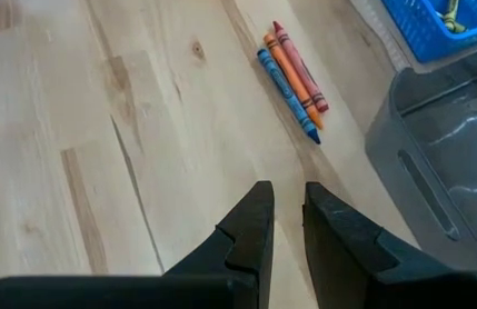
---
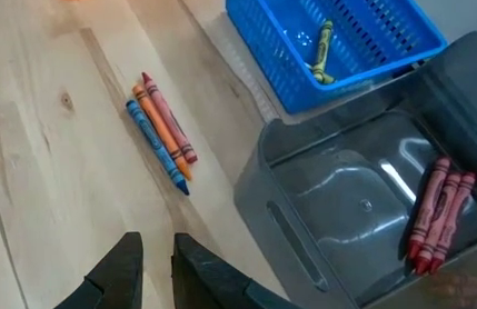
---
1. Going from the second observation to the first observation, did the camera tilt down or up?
down
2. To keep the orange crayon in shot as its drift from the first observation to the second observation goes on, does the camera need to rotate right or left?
left
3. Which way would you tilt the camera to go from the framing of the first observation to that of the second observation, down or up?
up
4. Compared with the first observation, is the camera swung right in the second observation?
yes
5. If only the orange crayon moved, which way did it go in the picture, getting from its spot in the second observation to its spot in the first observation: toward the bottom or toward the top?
toward the top
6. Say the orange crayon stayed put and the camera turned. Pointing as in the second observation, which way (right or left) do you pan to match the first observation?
left
